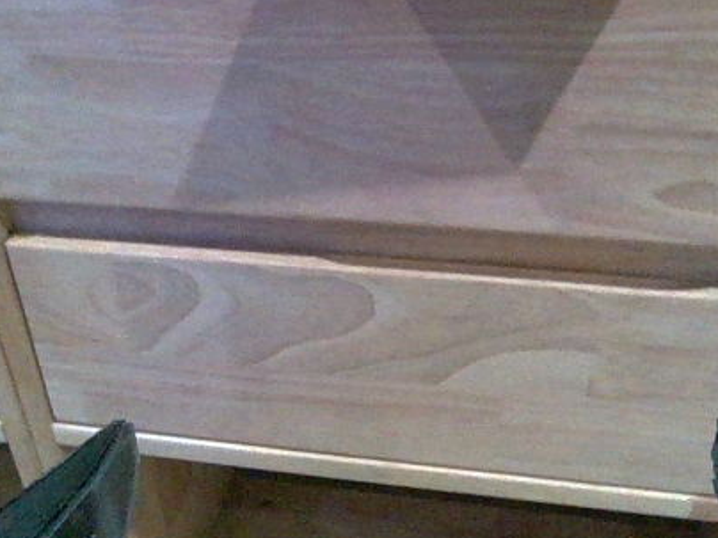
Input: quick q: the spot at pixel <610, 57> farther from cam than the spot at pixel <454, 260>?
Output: no
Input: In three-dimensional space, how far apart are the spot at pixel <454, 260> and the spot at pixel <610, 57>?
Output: A straight line from the spot at pixel <454, 260> to the spot at pixel <610, 57> would be 120 mm long.
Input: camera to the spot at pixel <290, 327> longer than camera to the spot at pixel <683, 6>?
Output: yes
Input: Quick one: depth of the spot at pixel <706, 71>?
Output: The spot at pixel <706, 71> appears at a camera distance of 294 mm.
